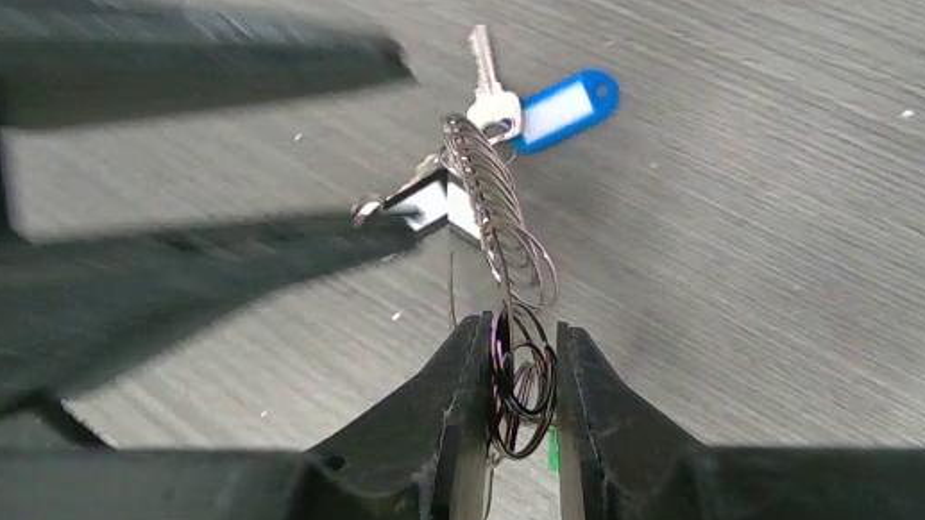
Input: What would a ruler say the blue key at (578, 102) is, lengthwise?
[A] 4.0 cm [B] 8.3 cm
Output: A
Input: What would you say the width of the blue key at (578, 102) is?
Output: 2.0 cm.
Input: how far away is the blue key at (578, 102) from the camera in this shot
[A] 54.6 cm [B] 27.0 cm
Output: B
